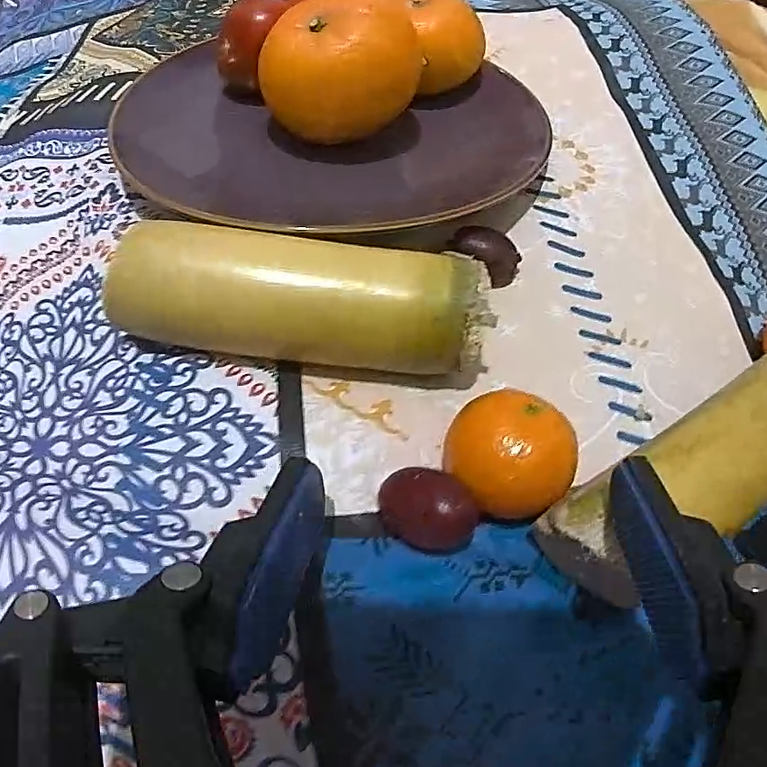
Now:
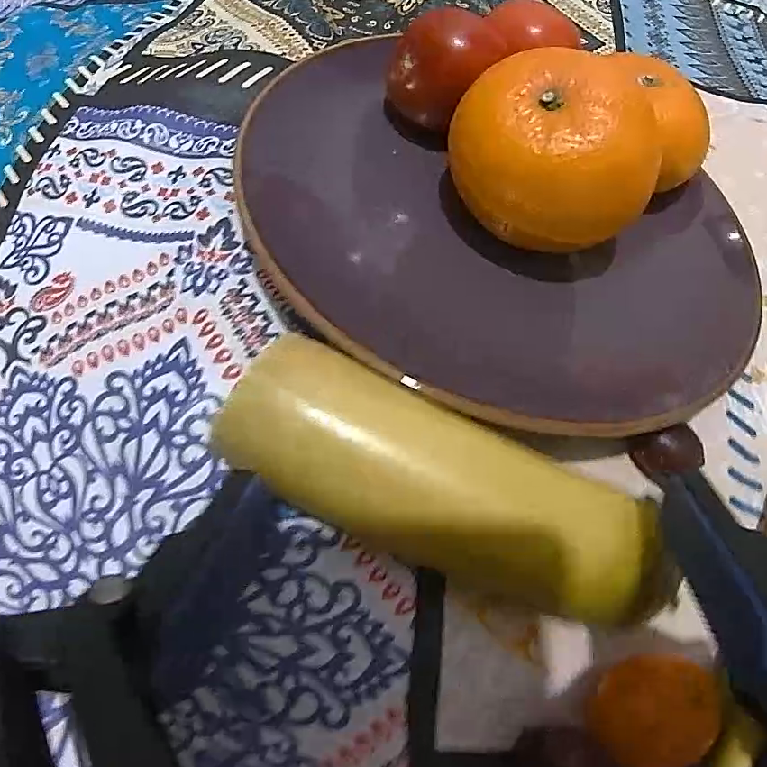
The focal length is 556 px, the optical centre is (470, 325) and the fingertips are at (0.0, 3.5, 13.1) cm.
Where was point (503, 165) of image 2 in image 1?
[292, 77]
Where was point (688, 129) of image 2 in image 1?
[457, 27]
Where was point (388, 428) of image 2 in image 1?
[220, 252]
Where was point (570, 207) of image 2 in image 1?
[350, 91]
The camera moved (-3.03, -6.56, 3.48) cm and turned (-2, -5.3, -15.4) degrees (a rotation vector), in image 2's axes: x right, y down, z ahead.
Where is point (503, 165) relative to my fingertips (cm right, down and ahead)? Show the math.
In image 1: (292, 77)
Lens distortion: too large to triangulate
Estimated depth ≈ 14.9 cm
Right of the camera = (x - centre x) * depth / focal length = (503 - 470) * 14.9 / 556 = 0.9 cm
Down from the camera = (y - centre y) * depth / focal length = (165 - 325) * 14.9 / 556 = -4.3 cm
Offset = (right, down, depth) - fingertips = (0.9, -4.3, 14.9) - (0.0, 3.5, 13.1) = (0.9, -7.8, 1.8) cm
Between the fingers? no
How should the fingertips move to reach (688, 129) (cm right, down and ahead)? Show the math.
In image 1: (457, 27)
Lens distortion: too large to triangulate
Estimated depth ≈ 19.3 cm
Right of the camera ≈ 8.4 cm
Down from the camera ≈ -7.6 cm
Offset = (right, down, depth) - fingertips = (8.4, -7.6, 19.3) - (0.0, 3.5, 13.1) = (8.4, -11.1, 6.2) cm
Between the fingers? no
